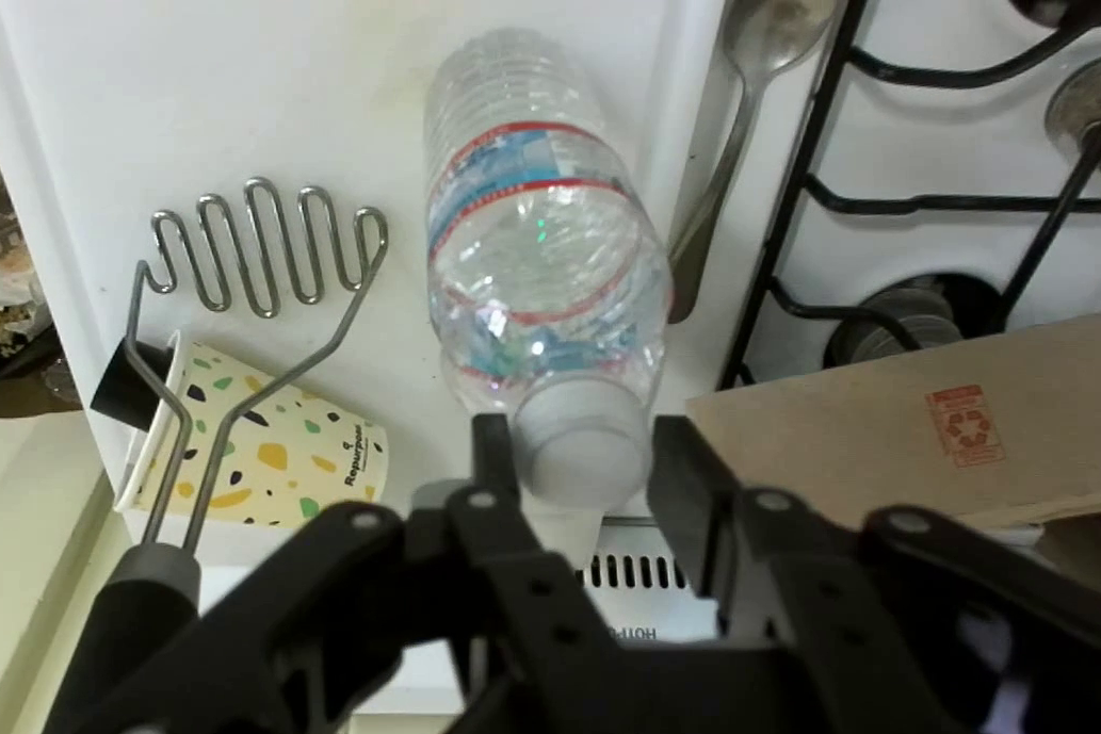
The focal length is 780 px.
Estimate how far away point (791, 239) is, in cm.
40.5
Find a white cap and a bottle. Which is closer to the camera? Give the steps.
White cap: pixel (583, 440), depth ≈ 16.2 cm
Bottle: pixel (550, 280), depth ≈ 18.9 cm
Depths: 16.2 < 18.9
Answer: white cap
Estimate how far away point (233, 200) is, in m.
0.339
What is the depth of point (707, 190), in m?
0.376
